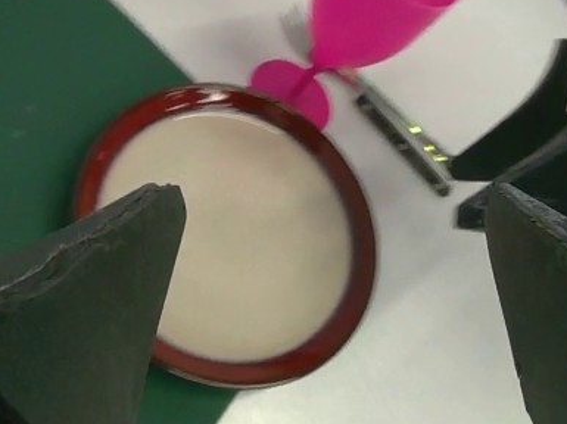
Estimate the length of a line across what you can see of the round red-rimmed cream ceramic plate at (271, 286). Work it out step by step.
Real size ~ 20.0 cm
Opposite edges: (161, 92), (310, 372)
Size in pixels = sqrt((310 - 161)**2 + (372 - 92)**2) = 317 px
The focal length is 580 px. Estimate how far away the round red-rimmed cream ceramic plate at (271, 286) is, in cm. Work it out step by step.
Depth = focal length * real size / size in pixels = 580 * 20.0 / 317 = 36.6 cm
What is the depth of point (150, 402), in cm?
30.6
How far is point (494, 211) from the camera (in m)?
0.14
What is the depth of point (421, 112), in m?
0.55
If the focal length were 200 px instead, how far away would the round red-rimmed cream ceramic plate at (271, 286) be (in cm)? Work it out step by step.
Depth = focal length * real size / size in pixels = 200 * 20.0 / 317 = 12.6 cm
